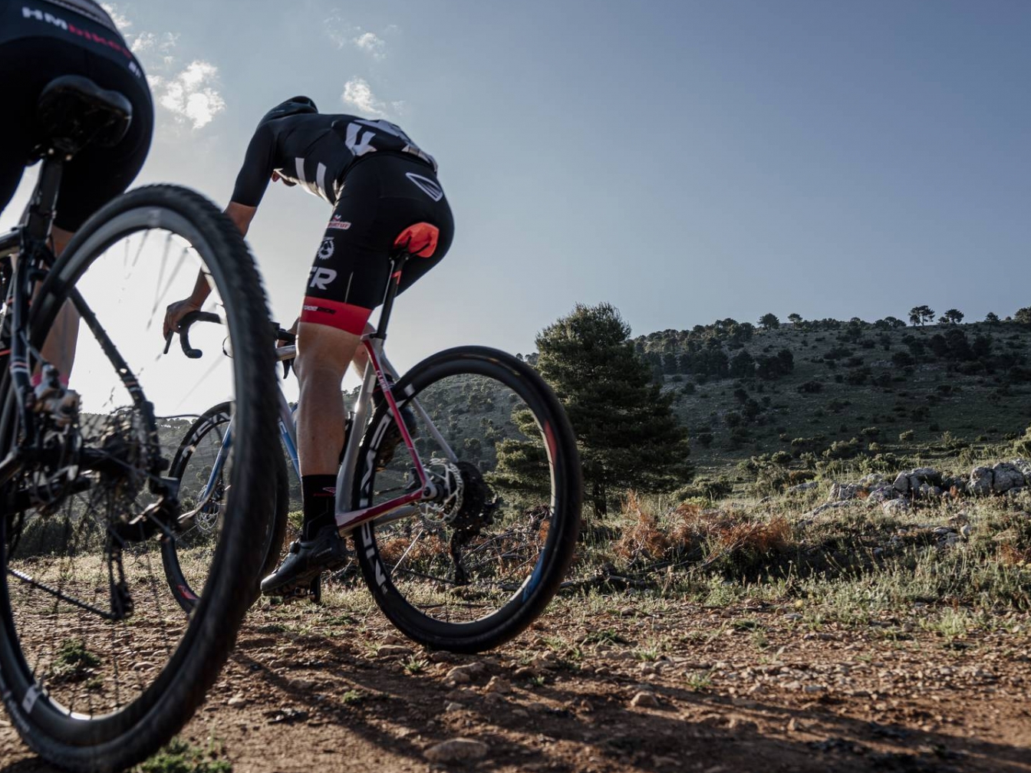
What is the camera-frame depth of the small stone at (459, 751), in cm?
163.5
